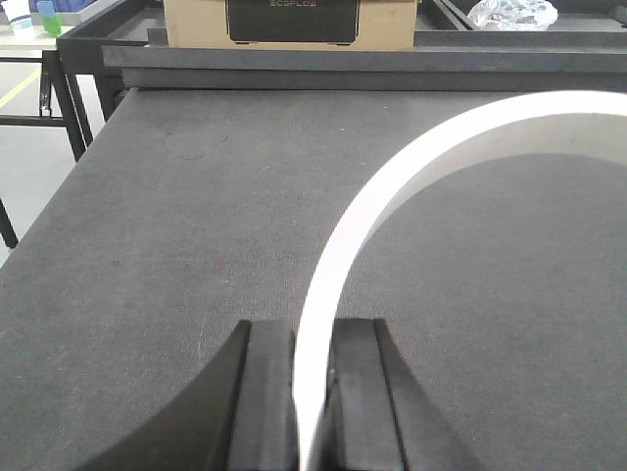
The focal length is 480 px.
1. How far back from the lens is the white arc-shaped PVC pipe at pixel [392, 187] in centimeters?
Around 12.4 cm
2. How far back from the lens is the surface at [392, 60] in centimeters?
Around 92.2 cm
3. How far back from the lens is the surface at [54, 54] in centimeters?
Around 134.5 cm
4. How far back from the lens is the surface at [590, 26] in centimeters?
Around 164.9 cm
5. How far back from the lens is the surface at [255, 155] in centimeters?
Around 74.6 cm
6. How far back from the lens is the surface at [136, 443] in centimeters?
Around 6.9 cm
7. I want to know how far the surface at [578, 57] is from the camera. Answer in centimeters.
Around 92.5 cm
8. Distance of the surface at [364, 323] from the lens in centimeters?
Around 10.1 cm
